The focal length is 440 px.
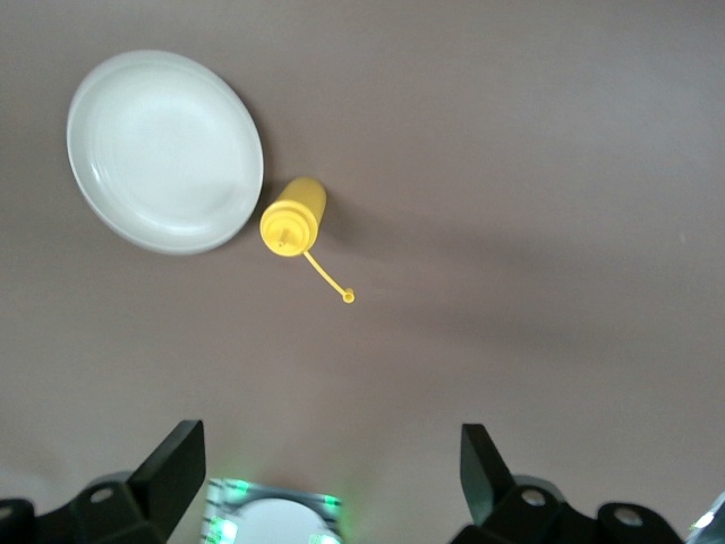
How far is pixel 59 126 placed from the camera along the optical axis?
449 mm

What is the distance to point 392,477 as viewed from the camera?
0.641 meters

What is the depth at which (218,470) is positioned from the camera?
2.076 ft

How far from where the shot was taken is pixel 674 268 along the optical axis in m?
0.518

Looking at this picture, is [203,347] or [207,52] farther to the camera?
[203,347]

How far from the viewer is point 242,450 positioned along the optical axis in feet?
2.029

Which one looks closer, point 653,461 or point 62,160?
point 62,160

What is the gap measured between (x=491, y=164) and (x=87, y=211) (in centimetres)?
44.7

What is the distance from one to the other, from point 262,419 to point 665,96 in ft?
1.996

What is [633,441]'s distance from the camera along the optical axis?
62.0cm

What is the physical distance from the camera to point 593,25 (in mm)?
419

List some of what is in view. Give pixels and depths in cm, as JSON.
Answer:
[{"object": "beige plate", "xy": [163, 149], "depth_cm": 45.5}, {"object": "yellow squeeze bottle", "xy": [292, 214], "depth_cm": 33.3}]

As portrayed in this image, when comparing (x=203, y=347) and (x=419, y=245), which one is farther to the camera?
(x=203, y=347)

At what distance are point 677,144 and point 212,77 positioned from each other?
1.592 ft

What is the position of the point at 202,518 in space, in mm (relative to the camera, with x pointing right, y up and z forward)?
(-238, -357, 635)

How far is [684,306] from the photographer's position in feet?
1.766

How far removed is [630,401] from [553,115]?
40.4 centimetres

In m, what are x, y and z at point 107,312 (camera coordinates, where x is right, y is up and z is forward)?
(-0.316, -0.047, 0.533)
